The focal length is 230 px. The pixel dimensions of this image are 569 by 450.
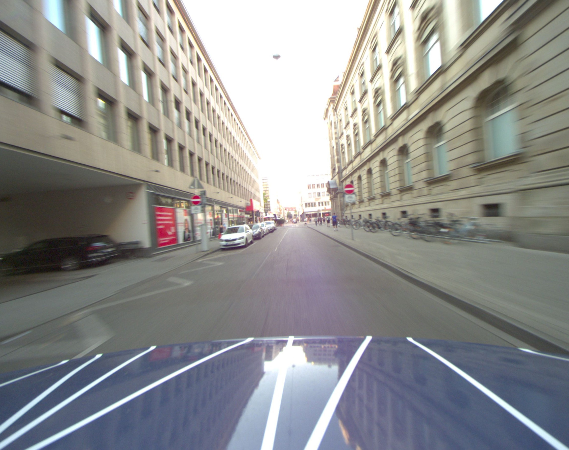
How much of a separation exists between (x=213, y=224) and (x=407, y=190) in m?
17.0

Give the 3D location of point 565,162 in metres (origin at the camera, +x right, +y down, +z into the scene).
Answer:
(6.96, -1.53, 5.42)

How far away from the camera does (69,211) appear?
41.7ft

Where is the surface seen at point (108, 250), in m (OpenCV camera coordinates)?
(-8.03, 1.16, 10.85)

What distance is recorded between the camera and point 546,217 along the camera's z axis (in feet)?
18.8

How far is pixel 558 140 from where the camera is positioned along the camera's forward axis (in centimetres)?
552

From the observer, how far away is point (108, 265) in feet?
38.5

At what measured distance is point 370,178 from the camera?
22195 mm

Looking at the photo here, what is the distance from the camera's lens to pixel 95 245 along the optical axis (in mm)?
10475

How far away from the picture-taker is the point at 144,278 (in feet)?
28.7

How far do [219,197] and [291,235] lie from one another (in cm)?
898

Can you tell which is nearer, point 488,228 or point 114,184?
point 488,228

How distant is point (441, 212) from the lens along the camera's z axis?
1097 centimetres

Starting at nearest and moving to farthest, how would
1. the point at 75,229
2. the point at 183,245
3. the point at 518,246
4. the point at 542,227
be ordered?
1. the point at 542,227
2. the point at 518,246
3. the point at 75,229
4. the point at 183,245

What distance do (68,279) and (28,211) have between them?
281 inches

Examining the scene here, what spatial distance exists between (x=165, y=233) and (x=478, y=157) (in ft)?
53.2

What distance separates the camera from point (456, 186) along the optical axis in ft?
33.3

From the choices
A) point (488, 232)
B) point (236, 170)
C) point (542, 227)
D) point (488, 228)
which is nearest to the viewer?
point (542, 227)

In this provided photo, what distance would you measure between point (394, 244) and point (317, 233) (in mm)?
13851

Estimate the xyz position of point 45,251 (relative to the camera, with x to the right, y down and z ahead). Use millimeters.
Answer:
(-10126, 1113, 10163)

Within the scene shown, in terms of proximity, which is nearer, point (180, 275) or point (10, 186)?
point (180, 275)

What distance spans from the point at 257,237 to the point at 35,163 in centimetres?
1424
